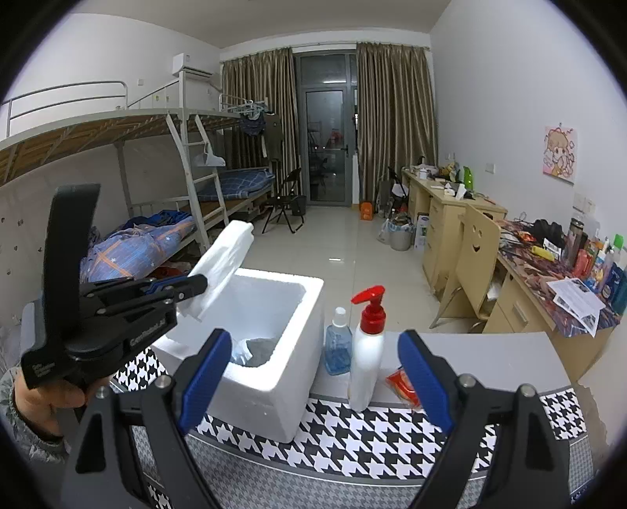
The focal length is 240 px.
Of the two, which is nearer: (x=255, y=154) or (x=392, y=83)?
(x=392, y=83)

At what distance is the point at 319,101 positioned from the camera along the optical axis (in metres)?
3.040

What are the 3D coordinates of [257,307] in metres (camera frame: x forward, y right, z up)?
(0.356, -0.086, -0.060)

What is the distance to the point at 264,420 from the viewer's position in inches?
8.52

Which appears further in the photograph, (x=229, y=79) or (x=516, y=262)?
(x=229, y=79)

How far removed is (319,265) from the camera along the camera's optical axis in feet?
7.192

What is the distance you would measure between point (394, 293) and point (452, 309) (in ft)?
1.639

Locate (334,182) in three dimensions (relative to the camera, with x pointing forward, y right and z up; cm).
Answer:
(363.6, 31.7, 134.4)

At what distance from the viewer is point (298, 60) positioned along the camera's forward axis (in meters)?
2.665

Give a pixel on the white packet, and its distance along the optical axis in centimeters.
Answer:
[225, 259], 22.3 centimeters

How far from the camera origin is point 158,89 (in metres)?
1.273

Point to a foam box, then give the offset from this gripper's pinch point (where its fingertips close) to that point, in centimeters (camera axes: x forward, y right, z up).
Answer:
(274, 384), offset (5.3, -3.4, -6.1)

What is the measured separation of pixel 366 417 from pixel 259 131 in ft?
9.660

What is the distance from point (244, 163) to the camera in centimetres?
350.0

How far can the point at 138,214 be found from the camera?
2.010 meters

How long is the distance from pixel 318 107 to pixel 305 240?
2188 millimetres

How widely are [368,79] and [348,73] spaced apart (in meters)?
0.362

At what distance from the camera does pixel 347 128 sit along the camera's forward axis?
3.162 meters

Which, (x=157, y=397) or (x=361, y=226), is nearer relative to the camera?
(x=157, y=397)
